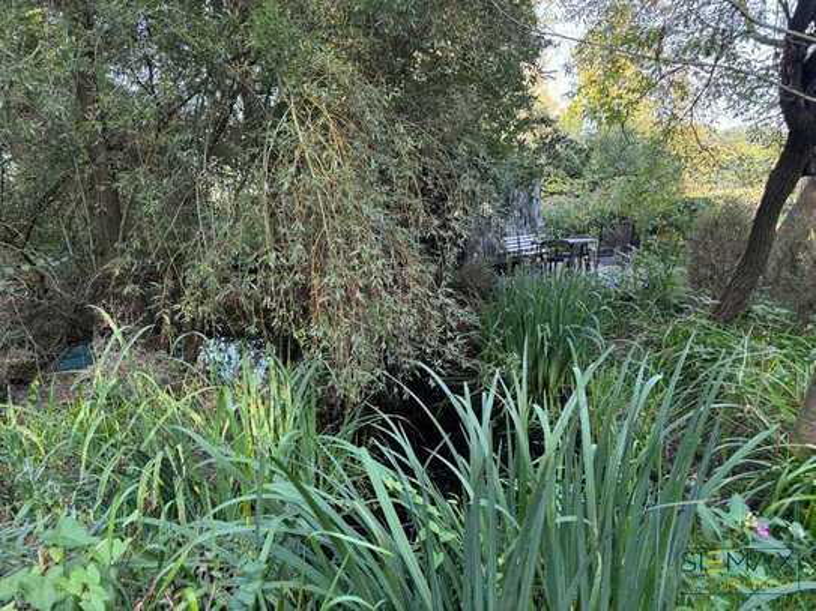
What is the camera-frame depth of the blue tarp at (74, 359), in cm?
346.3
